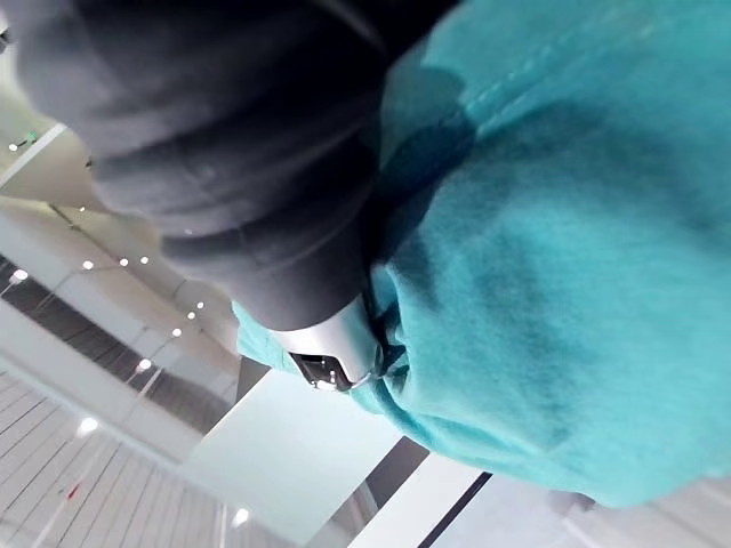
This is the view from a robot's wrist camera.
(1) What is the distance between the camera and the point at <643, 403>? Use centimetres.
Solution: About 7 centimeters from the camera.
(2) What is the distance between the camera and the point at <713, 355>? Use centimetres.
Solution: About 6 centimeters from the camera.
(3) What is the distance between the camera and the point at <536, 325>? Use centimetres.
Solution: About 7 centimeters from the camera.
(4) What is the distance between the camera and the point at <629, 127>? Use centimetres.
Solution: About 6 centimeters from the camera.
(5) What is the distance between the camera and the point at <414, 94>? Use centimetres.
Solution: About 7 centimeters from the camera.
